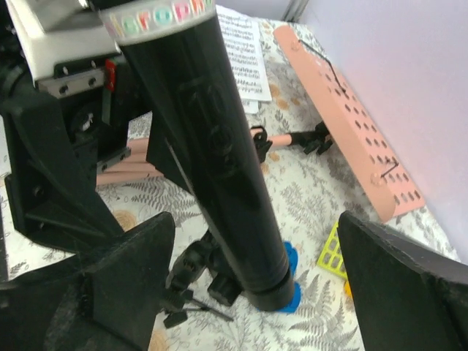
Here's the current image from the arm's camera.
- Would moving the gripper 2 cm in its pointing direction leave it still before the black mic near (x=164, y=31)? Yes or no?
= no
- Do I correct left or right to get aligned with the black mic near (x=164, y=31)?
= left
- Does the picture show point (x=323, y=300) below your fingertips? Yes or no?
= yes
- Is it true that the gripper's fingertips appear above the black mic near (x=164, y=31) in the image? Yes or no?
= no
